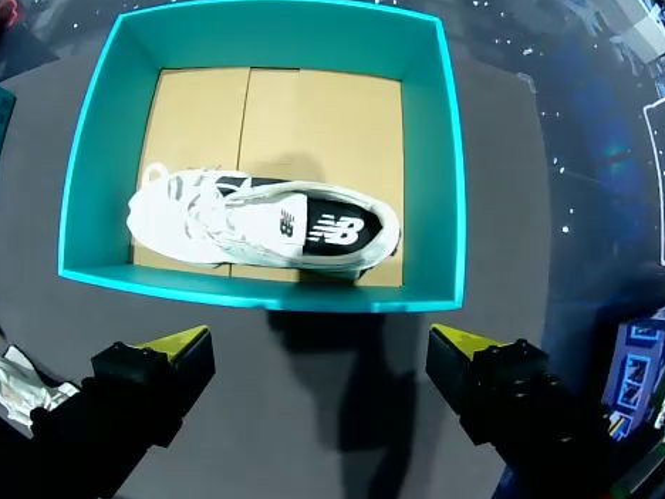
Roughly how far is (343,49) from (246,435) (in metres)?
0.523

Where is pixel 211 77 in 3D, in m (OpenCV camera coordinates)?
(-0.168, -0.236, 0.344)

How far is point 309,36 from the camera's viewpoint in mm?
286

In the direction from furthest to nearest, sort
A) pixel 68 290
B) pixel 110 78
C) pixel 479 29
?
pixel 479 29 → pixel 68 290 → pixel 110 78

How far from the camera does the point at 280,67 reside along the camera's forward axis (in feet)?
1.155

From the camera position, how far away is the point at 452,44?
396 mm

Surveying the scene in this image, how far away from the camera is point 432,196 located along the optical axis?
11.46 inches

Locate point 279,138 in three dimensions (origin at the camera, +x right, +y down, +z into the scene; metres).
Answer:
(-0.066, -0.138, 0.355)

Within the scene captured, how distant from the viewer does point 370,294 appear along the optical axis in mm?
278

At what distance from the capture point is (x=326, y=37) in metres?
0.288

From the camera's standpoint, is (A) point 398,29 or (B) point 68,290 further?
(B) point 68,290

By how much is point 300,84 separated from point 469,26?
0.359 metres

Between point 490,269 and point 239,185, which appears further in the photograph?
point 490,269

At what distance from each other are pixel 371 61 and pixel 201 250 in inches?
12.13

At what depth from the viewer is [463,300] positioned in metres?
0.387

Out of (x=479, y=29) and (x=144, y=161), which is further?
(x=479, y=29)

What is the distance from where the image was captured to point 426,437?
0.378 m

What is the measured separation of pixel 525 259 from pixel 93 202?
0.580 metres

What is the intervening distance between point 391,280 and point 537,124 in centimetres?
39.3

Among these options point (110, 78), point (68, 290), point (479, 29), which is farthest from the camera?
point (479, 29)

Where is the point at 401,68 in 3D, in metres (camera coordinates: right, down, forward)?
(0.094, -0.237, 0.341)

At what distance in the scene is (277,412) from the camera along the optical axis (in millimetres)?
355

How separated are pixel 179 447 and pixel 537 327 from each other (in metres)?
0.589
